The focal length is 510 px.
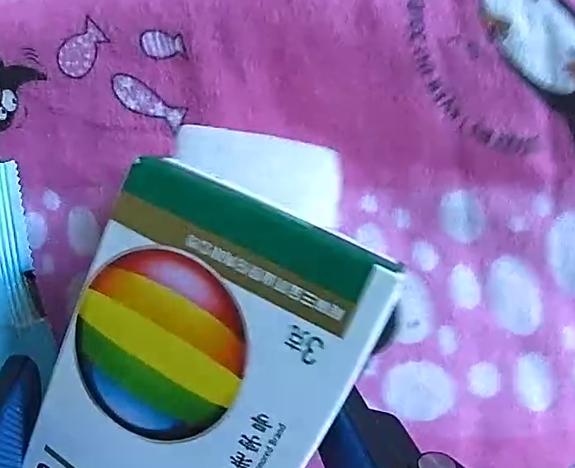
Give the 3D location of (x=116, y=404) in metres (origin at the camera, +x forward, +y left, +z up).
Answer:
(0.085, 0.030, -0.031)

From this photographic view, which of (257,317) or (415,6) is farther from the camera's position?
(415,6)

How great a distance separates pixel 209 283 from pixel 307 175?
0.152 feet

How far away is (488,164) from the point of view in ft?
0.461

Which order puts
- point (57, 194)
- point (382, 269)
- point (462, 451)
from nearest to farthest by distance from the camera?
point (382, 269)
point (462, 451)
point (57, 194)

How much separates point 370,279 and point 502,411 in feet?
0.256

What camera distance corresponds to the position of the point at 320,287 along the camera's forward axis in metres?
0.081

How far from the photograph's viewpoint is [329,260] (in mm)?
81

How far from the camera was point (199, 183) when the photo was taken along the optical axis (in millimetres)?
86

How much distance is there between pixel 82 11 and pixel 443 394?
15.9 centimetres

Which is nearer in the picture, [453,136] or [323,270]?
[323,270]

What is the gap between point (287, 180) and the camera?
0.120 m

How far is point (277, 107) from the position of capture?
0.145 metres

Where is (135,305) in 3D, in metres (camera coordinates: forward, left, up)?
(0.085, 0.026, -0.013)

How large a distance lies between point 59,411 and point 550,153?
144 mm

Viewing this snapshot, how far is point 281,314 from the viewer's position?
8.1 cm

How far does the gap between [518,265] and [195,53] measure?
114 mm

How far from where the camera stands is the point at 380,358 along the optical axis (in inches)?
5.35

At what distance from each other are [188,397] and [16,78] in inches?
5.09

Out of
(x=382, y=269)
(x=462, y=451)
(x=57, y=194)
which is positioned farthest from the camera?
(x=57, y=194)

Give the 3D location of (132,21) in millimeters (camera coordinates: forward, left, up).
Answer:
(144, 46, 67)

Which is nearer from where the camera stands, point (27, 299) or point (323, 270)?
point (323, 270)

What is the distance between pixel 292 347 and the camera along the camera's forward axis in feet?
0.263
